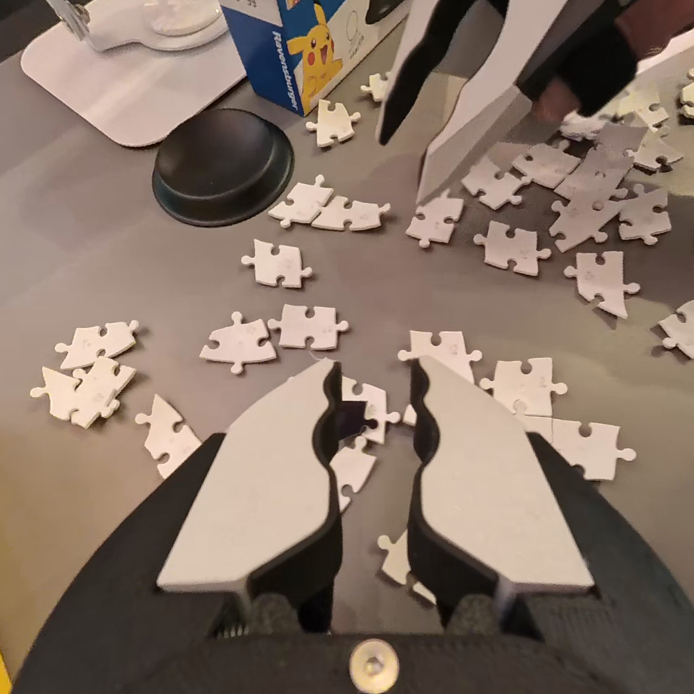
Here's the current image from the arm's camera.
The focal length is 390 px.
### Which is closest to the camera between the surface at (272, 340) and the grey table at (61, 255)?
Of the two, the surface at (272, 340) and the grey table at (61, 255), the one nearest the camera is the surface at (272, 340).

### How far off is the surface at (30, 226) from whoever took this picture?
Measured from the camera, the surface at (30, 226) is 27.5 centimetres away.

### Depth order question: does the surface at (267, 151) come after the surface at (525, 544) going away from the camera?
Yep

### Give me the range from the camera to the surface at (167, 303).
The scene depth at the surface at (167, 303) is 23.5 centimetres.

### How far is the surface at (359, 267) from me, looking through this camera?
The surface at (359, 267) sits 22.7 centimetres from the camera.

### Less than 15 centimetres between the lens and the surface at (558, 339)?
Nope

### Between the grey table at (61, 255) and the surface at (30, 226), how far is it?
A string stretched from the surface at (30, 226) to the grey table at (61, 255) would measure 3.6 centimetres.

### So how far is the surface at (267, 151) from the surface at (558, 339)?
Going straight from the surface at (267, 151) to the surface at (558, 339) covers 20.1 centimetres.

